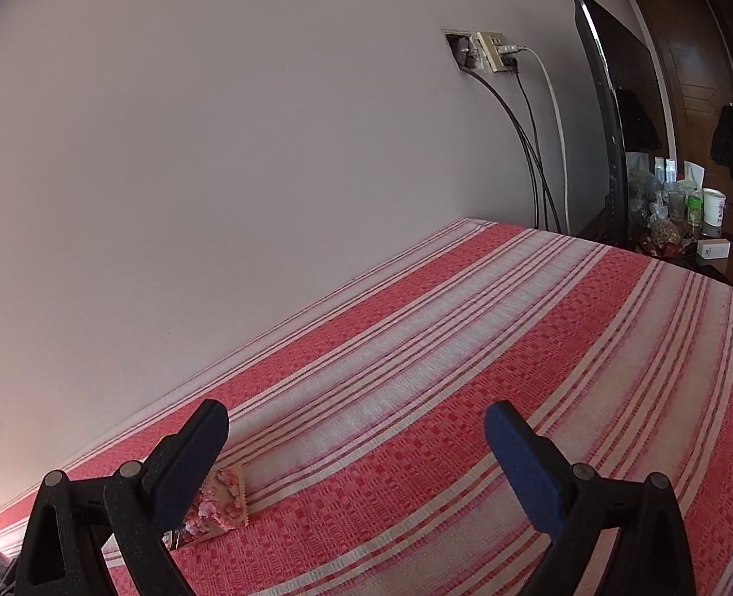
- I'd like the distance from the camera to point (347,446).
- approx. 18.7 centimetres
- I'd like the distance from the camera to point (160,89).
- approx. 21.1 centimetres
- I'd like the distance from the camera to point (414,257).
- approx. 39.2 centimetres
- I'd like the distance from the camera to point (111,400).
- approx. 26.9 centimetres
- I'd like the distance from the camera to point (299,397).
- approx. 24.2 centimetres
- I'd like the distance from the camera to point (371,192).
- approx. 36.6 centimetres
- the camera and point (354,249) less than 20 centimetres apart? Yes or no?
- no
